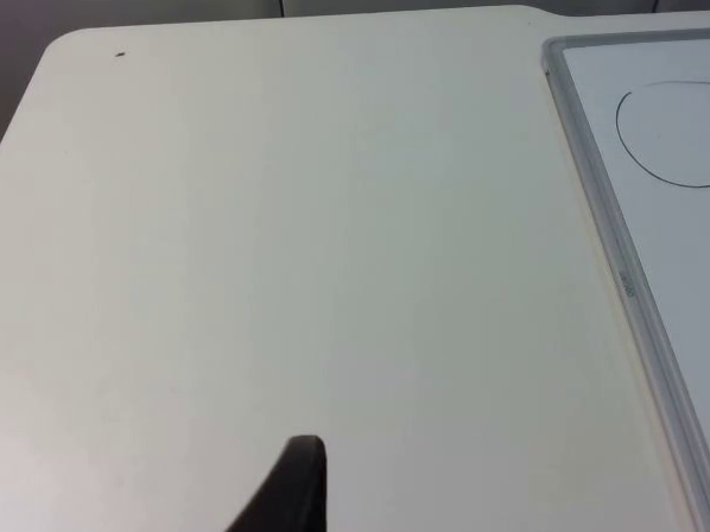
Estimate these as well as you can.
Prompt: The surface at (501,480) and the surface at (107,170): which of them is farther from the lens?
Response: The surface at (107,170).

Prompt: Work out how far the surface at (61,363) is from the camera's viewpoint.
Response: 18.6 inches.

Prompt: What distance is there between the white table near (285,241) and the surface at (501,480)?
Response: 9.1 inches.

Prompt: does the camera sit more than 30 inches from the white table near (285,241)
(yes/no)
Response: No.

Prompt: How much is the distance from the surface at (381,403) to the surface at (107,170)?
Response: 12.5 inches.

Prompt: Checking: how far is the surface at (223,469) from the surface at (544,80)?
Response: 17.2 inches.

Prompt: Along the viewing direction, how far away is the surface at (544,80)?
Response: 25.6 inches.

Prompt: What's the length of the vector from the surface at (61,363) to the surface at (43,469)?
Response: 2.9 inches.

